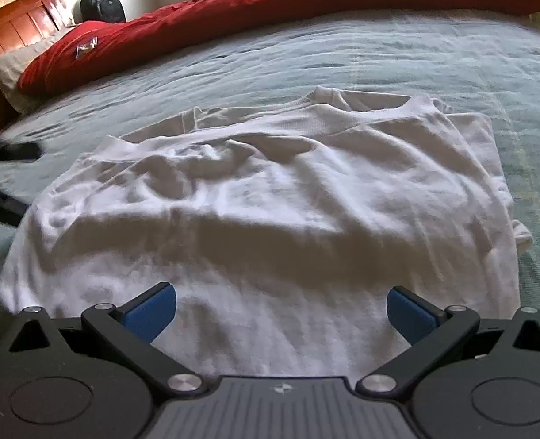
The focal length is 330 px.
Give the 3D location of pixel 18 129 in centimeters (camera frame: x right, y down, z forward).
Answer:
(-81.4, -28.1, 80.2)

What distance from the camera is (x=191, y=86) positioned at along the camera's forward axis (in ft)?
1.542

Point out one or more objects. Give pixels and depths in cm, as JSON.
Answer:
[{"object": "pale green bedspread", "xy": [448, 58], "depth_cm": 35.2}]

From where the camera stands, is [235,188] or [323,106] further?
[323,106]

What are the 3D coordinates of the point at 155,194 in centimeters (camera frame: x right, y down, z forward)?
(-9.1, -1.9, 25.0)

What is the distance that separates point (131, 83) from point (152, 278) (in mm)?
603

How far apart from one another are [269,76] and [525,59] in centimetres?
37.1

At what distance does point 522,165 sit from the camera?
19.3 cm

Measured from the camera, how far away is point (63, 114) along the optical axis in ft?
2.168

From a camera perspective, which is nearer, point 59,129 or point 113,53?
point 59,129

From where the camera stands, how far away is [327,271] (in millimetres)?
170

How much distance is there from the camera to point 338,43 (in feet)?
1.487

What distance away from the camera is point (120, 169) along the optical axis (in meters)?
0.312

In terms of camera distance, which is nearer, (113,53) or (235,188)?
(235,188)

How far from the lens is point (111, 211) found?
24.2 centimetres

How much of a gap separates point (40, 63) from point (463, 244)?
144.2 centimetres

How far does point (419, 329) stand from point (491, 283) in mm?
73

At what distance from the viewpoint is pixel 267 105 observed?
1.066ft
